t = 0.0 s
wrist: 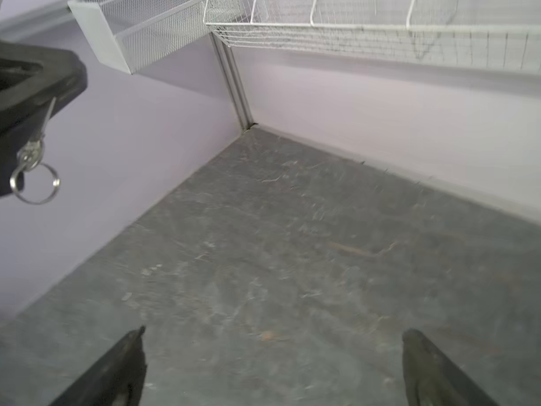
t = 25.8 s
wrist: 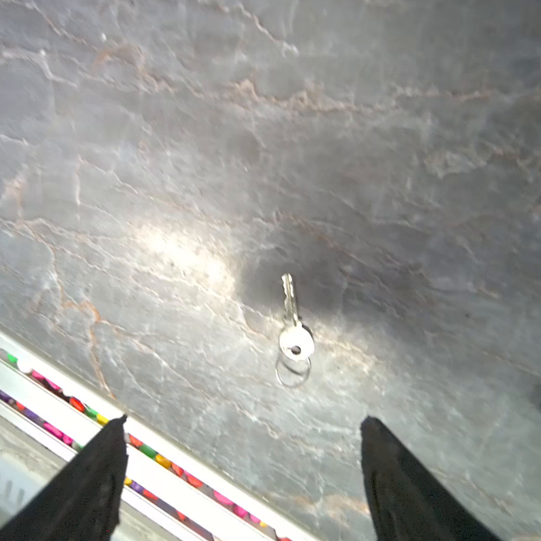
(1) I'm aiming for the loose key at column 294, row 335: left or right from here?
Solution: right
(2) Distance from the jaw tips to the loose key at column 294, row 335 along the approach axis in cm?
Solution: 6 cm
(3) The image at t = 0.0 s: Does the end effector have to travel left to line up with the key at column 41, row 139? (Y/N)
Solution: Y
